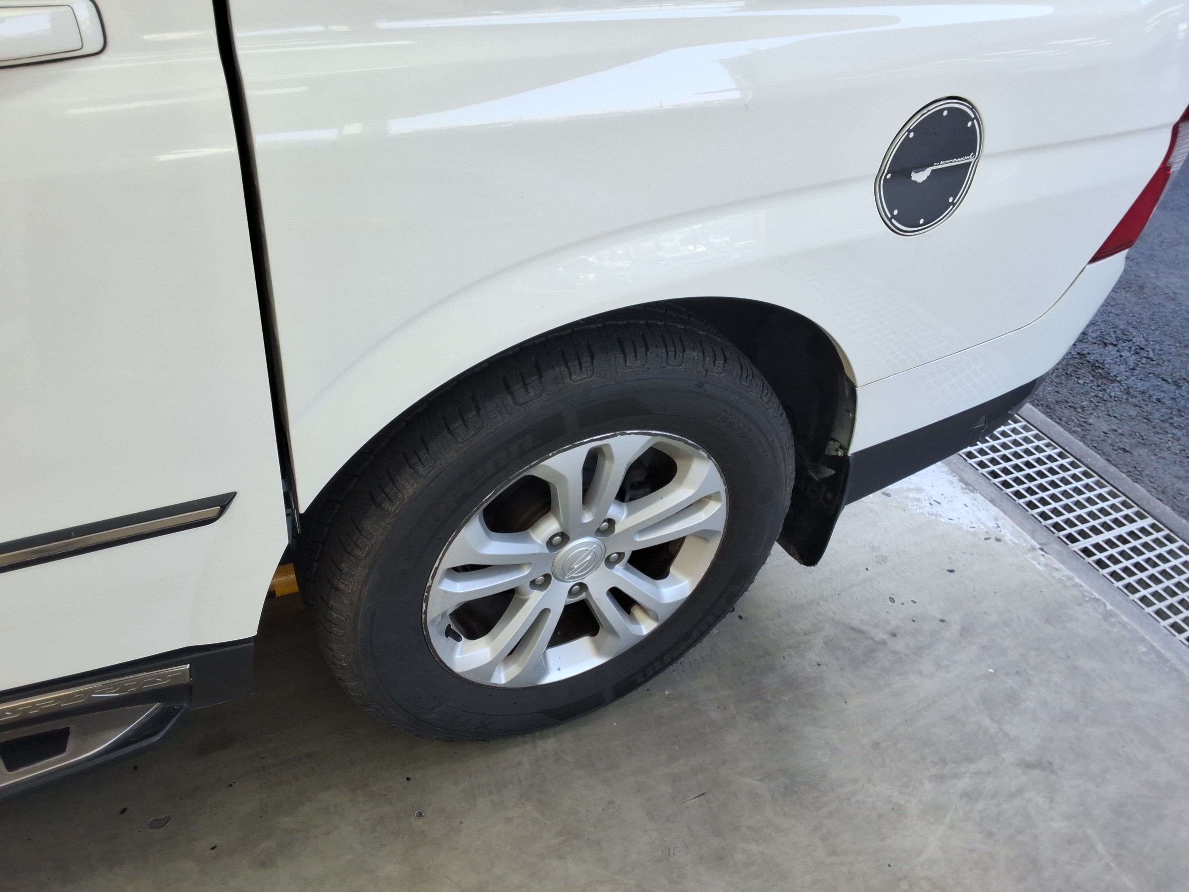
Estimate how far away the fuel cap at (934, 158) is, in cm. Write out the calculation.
Endpoints: (962, 99), (896, 232)
Real size ~ 18.3 cm
Apparent size = sqrt((962 - 896)**2 + (232 - 99)**2) = 148 px
Focal length ~ 960 px
Depth = focal length * real size / apparent size = 960 * 18.3 / 148 = 118.7 cm
